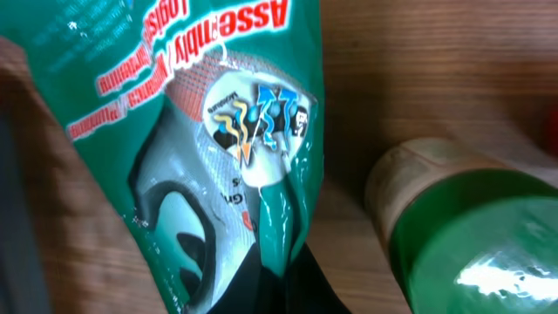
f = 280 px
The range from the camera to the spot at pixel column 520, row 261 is 7.8 cm.
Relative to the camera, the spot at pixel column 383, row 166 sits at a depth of 15.3 cm.
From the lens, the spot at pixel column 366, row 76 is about 15.6 cm away.
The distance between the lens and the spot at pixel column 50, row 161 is 19.5 cm.
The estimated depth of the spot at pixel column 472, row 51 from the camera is 14.6 cm.
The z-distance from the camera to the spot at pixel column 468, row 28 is 14.3 cm.
